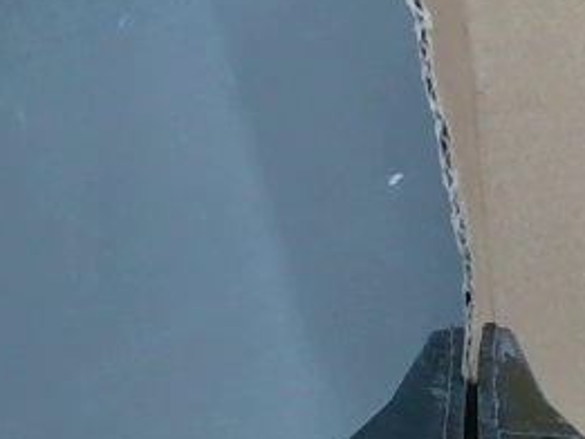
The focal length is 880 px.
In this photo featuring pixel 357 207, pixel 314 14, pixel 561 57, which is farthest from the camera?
pixel 314 14

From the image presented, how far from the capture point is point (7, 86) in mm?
286

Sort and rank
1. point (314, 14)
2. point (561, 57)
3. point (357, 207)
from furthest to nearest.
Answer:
point (314, 14) > point (357, 207) > point (561, 57)

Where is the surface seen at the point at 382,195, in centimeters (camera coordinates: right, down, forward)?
(2.5, -0.6, 23.8)

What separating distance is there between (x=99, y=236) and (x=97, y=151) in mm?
26

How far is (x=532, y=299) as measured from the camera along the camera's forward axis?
19.6 cm

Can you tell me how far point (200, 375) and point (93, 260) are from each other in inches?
1.86

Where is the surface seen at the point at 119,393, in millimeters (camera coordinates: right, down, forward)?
(-45, 47, 246)

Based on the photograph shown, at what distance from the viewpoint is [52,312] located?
10.22 inches

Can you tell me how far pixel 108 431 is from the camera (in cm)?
24.4

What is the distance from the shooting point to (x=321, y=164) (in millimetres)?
246

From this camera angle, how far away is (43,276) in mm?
264

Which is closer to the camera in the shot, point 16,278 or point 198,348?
point 198,348

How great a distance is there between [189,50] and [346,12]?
0.048m

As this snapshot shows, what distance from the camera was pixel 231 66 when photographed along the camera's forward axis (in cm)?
26.4

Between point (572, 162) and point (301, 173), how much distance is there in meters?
0.078

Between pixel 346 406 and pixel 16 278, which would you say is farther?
pixel 16 278

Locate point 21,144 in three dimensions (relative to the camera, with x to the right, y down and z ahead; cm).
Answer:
(-7.8, -2.2, 27.9)

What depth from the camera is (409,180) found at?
9.32 inches

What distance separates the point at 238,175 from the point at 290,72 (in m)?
0.033

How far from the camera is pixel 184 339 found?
0.245m

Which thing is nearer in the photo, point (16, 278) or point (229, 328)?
point (229, 328)
